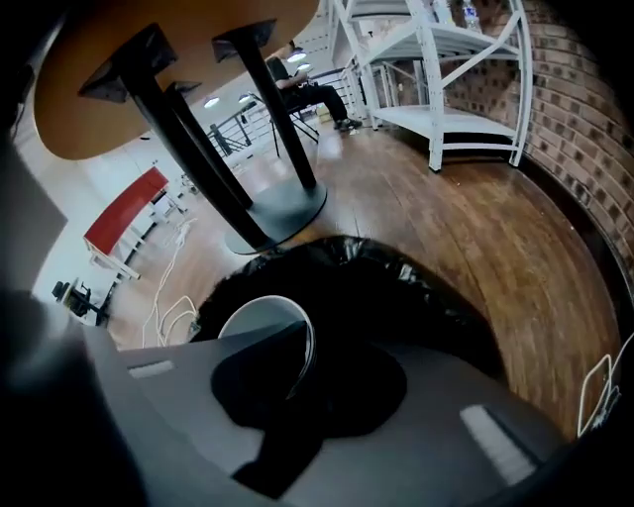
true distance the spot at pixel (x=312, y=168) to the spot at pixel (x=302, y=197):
32.0 centimeters
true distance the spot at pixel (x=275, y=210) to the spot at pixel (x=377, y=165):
53.7 centimeters
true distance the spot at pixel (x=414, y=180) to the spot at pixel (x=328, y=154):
64.6 centimeters
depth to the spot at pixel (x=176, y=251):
83.0 centimeters
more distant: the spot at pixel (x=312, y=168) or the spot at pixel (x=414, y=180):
the spot at pixel (x=312, y=168)
